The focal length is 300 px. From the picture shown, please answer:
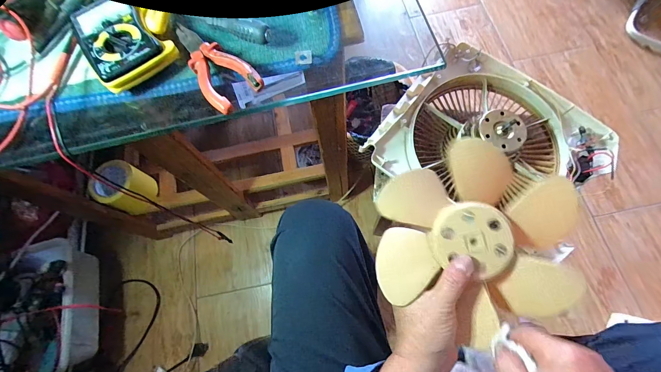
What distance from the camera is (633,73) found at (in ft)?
3.558

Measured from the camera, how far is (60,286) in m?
0.618

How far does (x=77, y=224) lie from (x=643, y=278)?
1.600 meters

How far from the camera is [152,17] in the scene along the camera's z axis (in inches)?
12.51

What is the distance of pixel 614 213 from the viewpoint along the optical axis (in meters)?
0.903

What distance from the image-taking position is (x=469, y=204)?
0.349m

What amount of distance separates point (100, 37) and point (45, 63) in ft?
0.322

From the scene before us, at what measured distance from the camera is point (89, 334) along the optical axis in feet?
2.258

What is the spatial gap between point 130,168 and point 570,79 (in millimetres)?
1446

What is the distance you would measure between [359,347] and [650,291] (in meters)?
0.979

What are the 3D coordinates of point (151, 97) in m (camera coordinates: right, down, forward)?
(-0.189, -0.093, 0.317)

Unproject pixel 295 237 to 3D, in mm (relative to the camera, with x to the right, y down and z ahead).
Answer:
(-47, 69, 401)

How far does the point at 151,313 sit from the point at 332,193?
63.7cm

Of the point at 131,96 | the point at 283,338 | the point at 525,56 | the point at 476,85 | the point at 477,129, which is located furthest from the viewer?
the point at 525,56

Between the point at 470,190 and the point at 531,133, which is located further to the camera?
the point at 531,133

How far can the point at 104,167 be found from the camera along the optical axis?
69.3cm

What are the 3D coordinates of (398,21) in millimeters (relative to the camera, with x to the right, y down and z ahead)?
(266, -646, 1180)

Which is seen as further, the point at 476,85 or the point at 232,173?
the point at 232,173

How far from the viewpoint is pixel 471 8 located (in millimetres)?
1233

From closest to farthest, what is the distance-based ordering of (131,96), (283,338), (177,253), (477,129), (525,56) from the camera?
(131,96)
(283,338)
(477,129)
(177,253)
(525,56)

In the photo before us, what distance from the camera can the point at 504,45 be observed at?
1157mm

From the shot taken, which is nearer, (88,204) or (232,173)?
(88,204)

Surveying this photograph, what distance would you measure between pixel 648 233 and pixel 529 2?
0.953 meters
